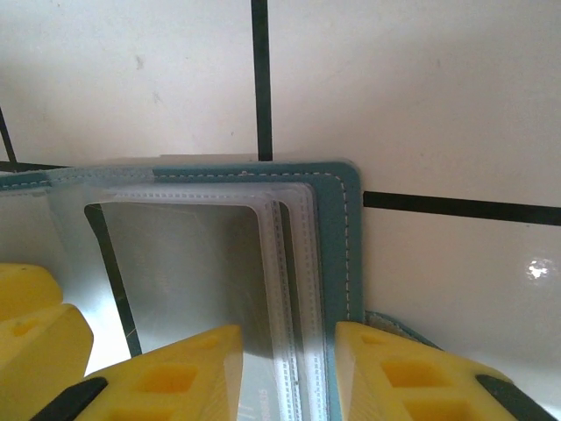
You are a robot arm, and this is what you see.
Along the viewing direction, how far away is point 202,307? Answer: Somewhere near 0.10 metres.
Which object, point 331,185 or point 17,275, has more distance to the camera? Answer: Point 17,275 sits farther back.
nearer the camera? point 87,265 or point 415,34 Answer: Pretty sure it's point 415,34.
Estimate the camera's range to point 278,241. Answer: It's 0.09 metres away.
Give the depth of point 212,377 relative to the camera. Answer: It's 0.06 metres away.
